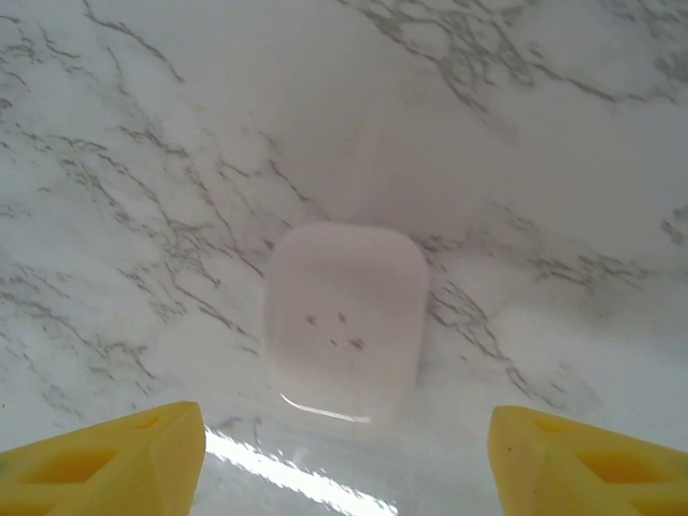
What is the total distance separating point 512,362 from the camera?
125 mm

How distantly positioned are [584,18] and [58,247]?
0.174 meters

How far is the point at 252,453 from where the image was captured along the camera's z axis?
0.141m

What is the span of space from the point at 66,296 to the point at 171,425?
0.306 feet

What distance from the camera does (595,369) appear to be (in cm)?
12.2

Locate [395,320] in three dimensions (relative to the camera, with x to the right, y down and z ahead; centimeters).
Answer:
(1.5, 1.8, 12.9)

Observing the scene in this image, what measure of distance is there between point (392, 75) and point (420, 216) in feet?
0.134

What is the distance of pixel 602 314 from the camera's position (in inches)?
4.71

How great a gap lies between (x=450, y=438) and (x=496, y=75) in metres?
0.107

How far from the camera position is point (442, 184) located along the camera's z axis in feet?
0.399

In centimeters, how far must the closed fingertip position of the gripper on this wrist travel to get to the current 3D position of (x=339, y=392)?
4.1

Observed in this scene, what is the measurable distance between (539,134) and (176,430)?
0.115m

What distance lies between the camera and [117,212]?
0.137 meters

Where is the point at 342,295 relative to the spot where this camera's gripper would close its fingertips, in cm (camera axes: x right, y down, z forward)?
(-0.1, -2.5, 3.7)

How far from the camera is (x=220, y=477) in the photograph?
5.66 inches

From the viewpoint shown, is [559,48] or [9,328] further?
[9,328]

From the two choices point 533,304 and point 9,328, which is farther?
point 9,328

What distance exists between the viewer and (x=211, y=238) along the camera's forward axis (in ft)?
0.439

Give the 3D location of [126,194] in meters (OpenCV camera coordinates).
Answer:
(-0.070, -0.022, 0.136)

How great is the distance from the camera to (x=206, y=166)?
0.430ft

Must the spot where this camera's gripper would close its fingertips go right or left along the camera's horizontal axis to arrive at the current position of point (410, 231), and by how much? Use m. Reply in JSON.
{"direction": "right", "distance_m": 0.019}

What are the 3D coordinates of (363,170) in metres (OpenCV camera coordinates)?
(0.006, -0.027, 0.124)

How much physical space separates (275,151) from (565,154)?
8.2cm

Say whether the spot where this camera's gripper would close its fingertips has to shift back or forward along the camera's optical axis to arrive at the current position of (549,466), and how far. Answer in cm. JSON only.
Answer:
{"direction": "back", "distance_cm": 2.6}
